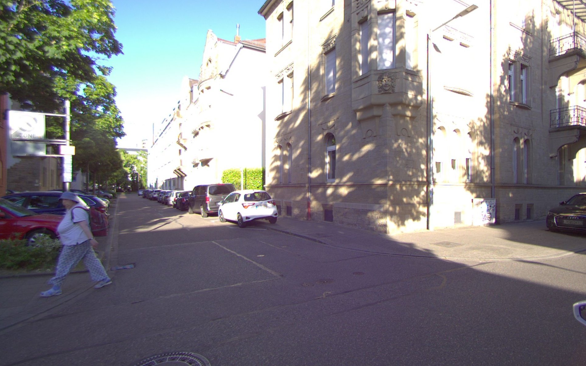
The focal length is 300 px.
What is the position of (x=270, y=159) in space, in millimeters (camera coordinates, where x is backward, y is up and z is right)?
(-17494, 1331, -1276)

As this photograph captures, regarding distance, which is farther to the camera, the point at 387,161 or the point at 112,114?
the point at 112,114

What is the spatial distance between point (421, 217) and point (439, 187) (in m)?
1.55

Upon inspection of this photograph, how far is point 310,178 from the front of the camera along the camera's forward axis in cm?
1421

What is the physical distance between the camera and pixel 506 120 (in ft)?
44.8

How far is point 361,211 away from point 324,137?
401 cm

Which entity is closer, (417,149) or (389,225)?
(389,225)

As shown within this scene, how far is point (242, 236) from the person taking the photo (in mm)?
9999

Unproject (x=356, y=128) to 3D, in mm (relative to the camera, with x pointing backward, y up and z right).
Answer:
(-11483, 1981, 2397)

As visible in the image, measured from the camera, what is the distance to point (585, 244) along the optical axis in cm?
868

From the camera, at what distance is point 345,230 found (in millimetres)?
10301

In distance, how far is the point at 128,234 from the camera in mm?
10711

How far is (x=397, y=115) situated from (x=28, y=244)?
11231 mm

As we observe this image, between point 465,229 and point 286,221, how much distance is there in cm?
688

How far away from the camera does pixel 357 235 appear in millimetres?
9616

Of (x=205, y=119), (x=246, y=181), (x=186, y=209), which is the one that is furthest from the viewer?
(x=205, y=119)

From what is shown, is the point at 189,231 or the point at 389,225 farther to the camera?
the point at 189,231

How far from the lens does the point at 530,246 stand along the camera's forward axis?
319 inches

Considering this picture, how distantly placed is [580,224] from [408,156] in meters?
6.24

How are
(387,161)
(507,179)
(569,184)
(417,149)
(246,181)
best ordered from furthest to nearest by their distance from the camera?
(246,181), (569,184), (507,179), (417,149), (387,161)

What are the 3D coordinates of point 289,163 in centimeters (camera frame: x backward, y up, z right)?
(-1559, 99, -16)

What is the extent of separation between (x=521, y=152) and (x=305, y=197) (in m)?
10.9

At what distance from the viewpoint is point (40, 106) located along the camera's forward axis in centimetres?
1623
